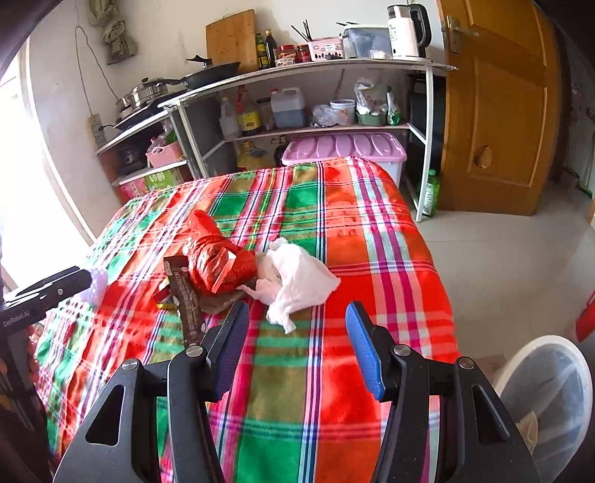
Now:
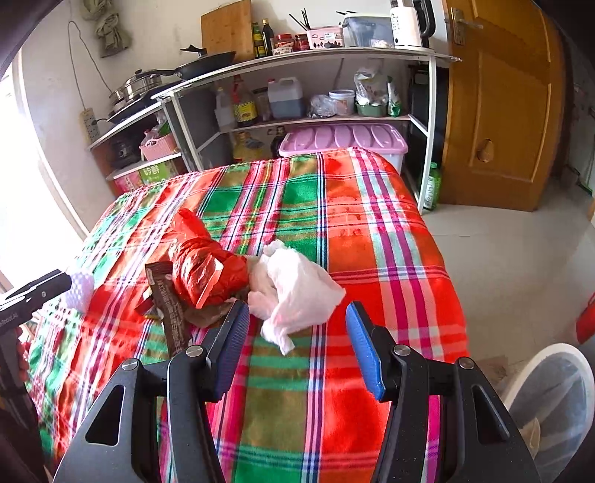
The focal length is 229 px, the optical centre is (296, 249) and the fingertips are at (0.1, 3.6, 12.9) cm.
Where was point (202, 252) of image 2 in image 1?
[217, 246]
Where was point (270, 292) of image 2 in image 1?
[276, 280]
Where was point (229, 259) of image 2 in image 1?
[240, 252]
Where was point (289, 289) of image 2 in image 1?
[291, 275]
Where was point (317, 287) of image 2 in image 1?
[316, 276]
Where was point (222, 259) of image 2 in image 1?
[234, 251]
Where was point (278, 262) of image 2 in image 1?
[282, 254]
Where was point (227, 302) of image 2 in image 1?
[237, 289]
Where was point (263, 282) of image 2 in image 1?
[269, 272]
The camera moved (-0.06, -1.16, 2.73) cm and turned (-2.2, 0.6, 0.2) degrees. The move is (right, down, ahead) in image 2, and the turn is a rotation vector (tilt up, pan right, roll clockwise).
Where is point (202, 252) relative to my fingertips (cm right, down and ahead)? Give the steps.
In image 1: (217, 246)
Lens distortion: small
Without the rotation = (217, 246) rotated by (2.2, -0.6, -0.2) degrees = (214, 237)
Disparity in y = 237 - 252 = -15 px
Pixels from centre = 237 - 249 = -12 px
Depth = (focal length · move down - pixels from centre · move ahead) / disparity = (229 · (-1.16) - (-12) · 2.73) / (-15) = (-265.64 - (-32.76)) / (-15) = -232.88 / (-15) = 15.5 cm
Right of the camera ≈ -6.7 cm
Down from the camera ≈ 0.2 cm
Offset = (right, down, depth) - fingertips = (-6.7, 0.2, 15.5) - (0.1, 3.6, 12.9) = (-6.8, -3.4, 2.6) cm
Between the fingers? no
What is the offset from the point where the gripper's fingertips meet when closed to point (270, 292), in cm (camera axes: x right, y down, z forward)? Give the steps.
In image 1: (276, 280)
Lens distortion: small
Without the rotation = (276, 280) rotated by (2.2, -0.6, -0.2) degrees = (274, 271)
Disparity in y = 271 - 292 = -21 px
Pixels from centre = 271 - 249 = 22 px
Depth = (focal length · move down - pixels from centre · move ahead) / disparity = (229 · (-1.16) - 22 · 2.73) / (-21) = (-265.64 - 60.06) / (-21) = -325.7 / (-21) = 15.5 cm
Right of the camera = (x - centre x) · depth / focal length = (270 - 296) · 15.5 / 229 = -1.8 cm
Down from the camera = (y - centre y) · depth / focal length = (292 - 249) · 15.5 / 229 = 2.9 cm
Offset = (right, down, depth) - fingertips = (-1.8, 2.9, 15.5) - (0.1, 3.6, 12.9) = (-1.9, -0.7, 2.6) cm
Between the fingers? no
